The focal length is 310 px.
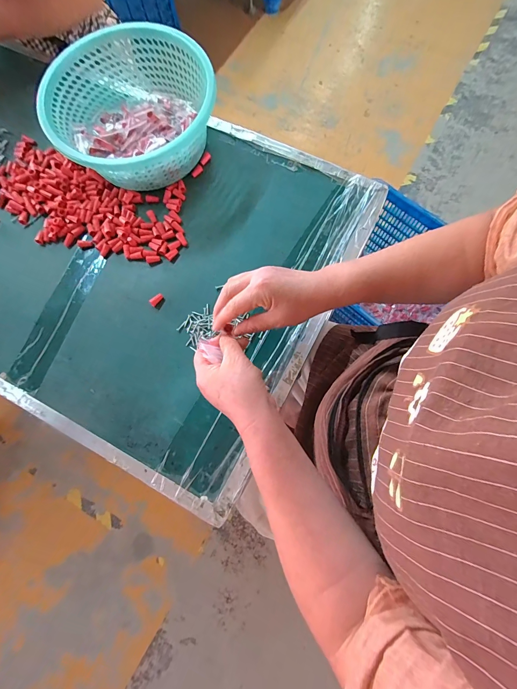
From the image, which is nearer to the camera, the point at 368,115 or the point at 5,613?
the point at 5,613

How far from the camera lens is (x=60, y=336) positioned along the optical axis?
0.495m

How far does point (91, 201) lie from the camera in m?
0.548

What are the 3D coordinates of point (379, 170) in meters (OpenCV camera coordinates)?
(0.578, -0.829, 1.458)

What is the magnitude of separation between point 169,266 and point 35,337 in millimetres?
248

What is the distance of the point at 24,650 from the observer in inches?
40.15

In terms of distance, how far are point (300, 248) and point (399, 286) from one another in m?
0.210

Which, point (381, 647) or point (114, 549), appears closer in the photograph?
point (381, 647)

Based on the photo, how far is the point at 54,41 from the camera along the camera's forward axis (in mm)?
686

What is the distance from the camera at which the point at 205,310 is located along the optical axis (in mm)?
486

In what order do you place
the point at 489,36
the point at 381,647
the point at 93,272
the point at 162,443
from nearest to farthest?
the point at 381,647 < the point at 162,443 < the point at 93,272 < the point at 489,36

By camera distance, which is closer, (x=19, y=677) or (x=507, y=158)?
(x=19, y=677)

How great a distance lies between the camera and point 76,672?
0.996 m

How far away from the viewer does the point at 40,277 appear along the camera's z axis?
528 millimetres

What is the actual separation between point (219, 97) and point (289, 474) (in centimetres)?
186.2

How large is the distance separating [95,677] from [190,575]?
1.344 feet

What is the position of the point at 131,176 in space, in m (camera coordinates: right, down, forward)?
(-0.205, -0.272, 0.494)

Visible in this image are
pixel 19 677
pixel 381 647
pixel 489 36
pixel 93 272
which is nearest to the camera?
pixel 381 647

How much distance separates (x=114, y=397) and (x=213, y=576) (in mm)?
928

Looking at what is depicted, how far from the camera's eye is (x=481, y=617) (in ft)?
0.463

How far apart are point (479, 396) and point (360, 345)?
35.2 cm

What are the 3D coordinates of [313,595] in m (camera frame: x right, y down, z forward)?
(0.046, 0.212, 0.258)

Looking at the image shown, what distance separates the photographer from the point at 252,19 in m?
1.755
